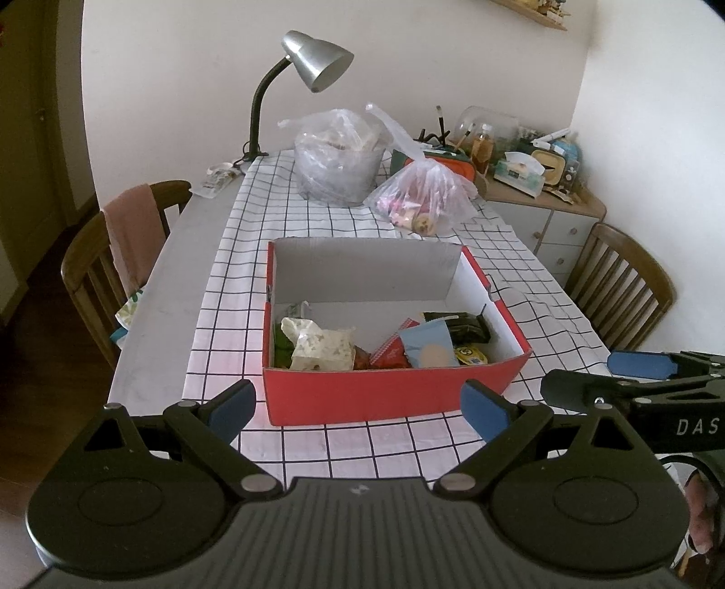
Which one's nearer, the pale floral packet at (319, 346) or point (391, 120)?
the pale floral packet at (319, 346)
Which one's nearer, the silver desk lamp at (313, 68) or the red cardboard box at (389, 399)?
the red cardboard box
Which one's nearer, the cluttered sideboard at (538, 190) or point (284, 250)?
point (284, 250)
